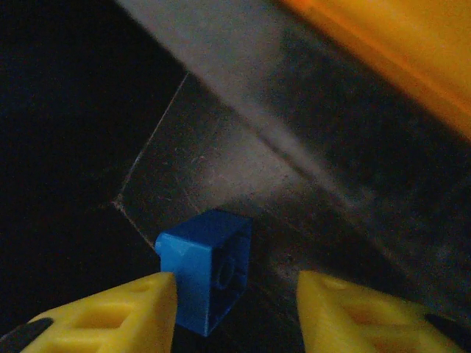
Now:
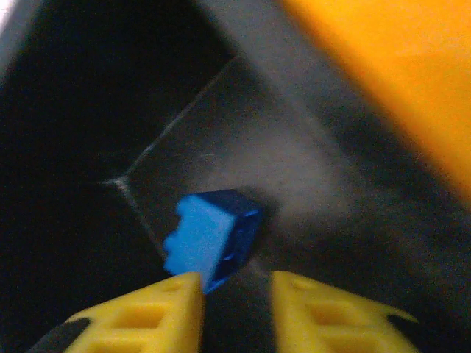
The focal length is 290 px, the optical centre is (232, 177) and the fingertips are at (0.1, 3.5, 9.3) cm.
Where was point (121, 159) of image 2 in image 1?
[109, 176]
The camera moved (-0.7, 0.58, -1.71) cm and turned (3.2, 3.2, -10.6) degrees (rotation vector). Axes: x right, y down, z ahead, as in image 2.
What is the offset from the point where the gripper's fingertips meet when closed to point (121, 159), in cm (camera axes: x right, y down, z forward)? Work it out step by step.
In image 1: (109, 176)
Lens distortion: small
Corrected for the turn = (109, 176) rotated by (-3.2, -3.2, 10.6) degrees = (90, 168)
Disparity in x = 90 - 121 = -31 px
Pixels from centre = 90 - 232 = -142 px
Depth = (focal length * move right - pixels from centre * move ahead) / disparity = (290 * (-0.7) - (-142) * (-1.71)) / (-31) = (-203 - 242.82) / (-31) = -445.82 / (-31) = 14.4 cm
Right of the camera = (x - centre x) * depth / focal length = (121 - 232) * 14.4 / 290 = -5.5 cm
Down from the camera = (y - centre y) * depth / focal length = (159 - 177) * 14.4 / 290 = -0.9 cm
From the fingertips = (right, down, depth) - fingertips = (-5.5, -0.9, 14.4) - (0.1, 3.5, 9.3) = (-5.6, -4.4, 5.1) cm
Would closing now pinch that exact spot? no
